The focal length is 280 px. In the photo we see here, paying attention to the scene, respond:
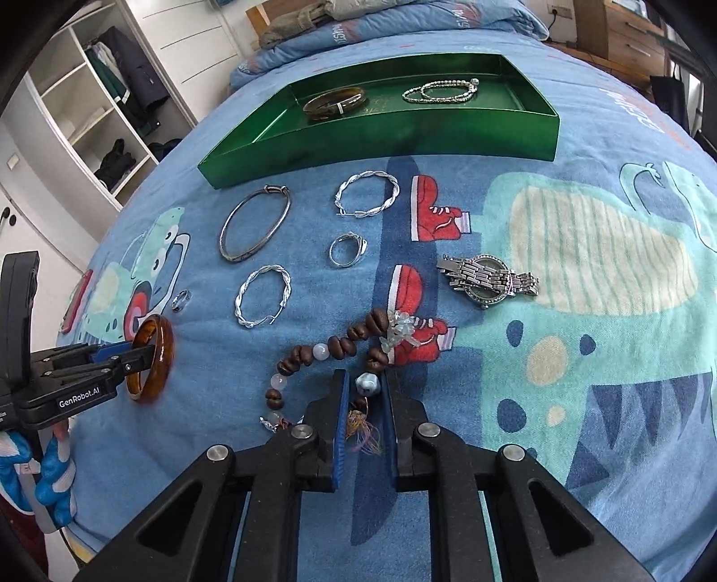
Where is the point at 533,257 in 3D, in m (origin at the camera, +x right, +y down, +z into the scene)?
(0.080, -0.023, 0.112)

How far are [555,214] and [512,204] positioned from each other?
0.025 meters

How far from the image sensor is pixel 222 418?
123 mm

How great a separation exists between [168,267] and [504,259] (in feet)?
0.884

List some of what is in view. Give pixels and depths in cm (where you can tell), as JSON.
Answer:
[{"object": "silver chain bracelet", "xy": [442, 91]}, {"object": "metal watch", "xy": [489, 280], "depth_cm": 11.1}, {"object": "plain silver bangle", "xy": [256, 224]}, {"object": "green tray", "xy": [448, 130], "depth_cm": 14.2}, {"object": "brown bead bracelet", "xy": [341, 347]}]

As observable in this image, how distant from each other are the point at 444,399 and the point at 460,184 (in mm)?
117

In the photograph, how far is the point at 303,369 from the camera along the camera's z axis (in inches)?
4.78

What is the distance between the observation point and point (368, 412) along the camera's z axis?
0.350 feet

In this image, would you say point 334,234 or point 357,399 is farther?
point 334,234

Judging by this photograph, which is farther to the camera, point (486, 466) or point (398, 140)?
point (398, 140)

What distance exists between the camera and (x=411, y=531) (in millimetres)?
82

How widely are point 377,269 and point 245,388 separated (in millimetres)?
90

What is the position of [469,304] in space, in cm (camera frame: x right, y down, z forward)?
(4.5, 0.0, 11.3)

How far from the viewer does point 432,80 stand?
24.3 centimetres

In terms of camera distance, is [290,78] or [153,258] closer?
[153,258]

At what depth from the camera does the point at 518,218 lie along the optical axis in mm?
123

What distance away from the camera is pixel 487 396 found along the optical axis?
9.4cm

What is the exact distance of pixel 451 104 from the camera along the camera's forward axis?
7.69 inches
